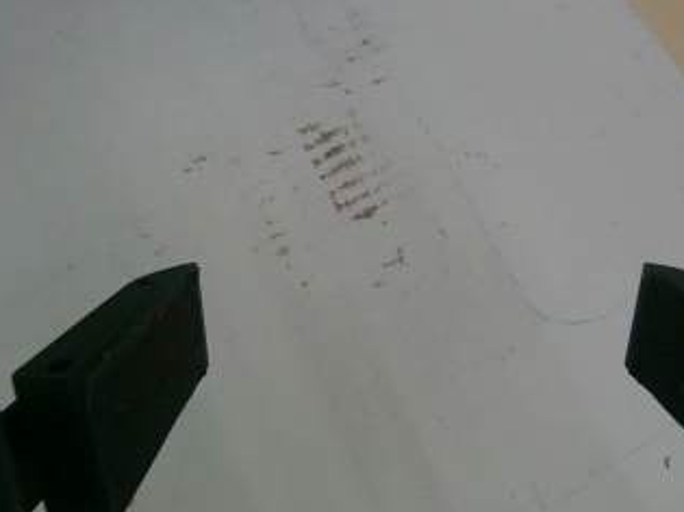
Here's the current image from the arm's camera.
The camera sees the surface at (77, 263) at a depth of 0.26 m.
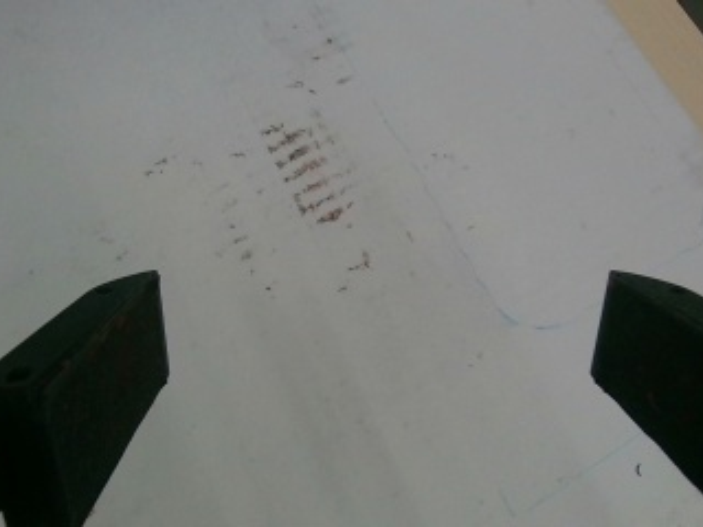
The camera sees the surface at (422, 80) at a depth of 0.32 m.
